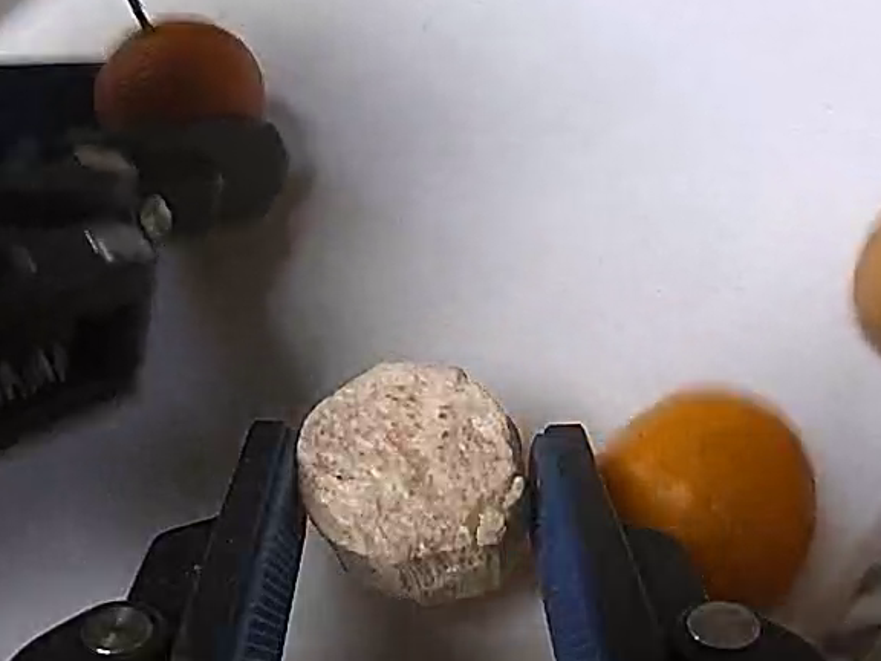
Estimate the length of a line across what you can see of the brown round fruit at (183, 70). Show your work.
Actual span ≈ 2.8 cm
Opposite edges: (97, 79), (257, 64)
Span in the image = sqrt((257 - 97)^2 + (79 - 64)^2) = 161 px
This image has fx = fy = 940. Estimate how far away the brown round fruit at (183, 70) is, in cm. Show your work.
Depth = focal length * actual span / span in the image = 940 * 2.8 / 161 = 16.3 cm
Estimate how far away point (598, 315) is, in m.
0.16
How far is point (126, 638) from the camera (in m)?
0.08
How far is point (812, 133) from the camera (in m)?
0.17
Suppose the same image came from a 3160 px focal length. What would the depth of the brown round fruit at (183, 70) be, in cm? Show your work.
Depth = focal length * actual span / span in the image = 3160 * 2.8 / 161 = 55.0 cm
